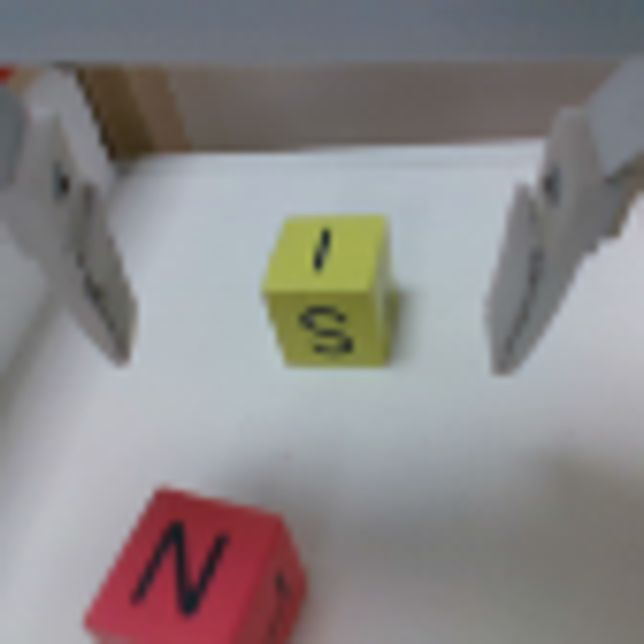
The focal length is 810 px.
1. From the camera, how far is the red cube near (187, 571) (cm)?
about 18.1 cm
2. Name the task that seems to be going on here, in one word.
Grasping
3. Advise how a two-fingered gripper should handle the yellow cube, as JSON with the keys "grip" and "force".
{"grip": "close on two opposite side faces", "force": "gentle but firm"}
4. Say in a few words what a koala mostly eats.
Mostly eucalyptus leaves
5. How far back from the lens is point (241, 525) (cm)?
about 18.6 cm
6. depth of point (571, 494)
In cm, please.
about 21.7 cm
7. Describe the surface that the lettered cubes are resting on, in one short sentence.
The cubes are on a smooth, white, flat surface.
